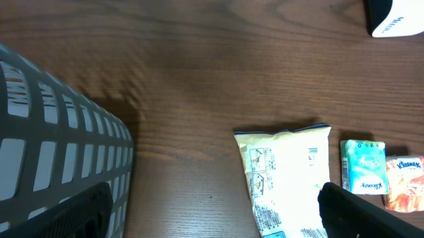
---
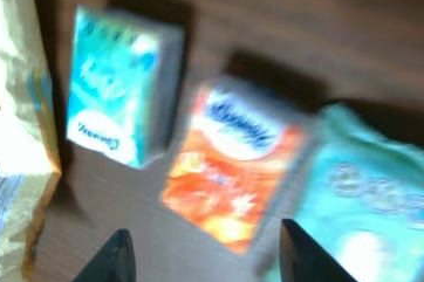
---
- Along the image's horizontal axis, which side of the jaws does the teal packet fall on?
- Left
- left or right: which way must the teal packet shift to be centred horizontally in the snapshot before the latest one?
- Left
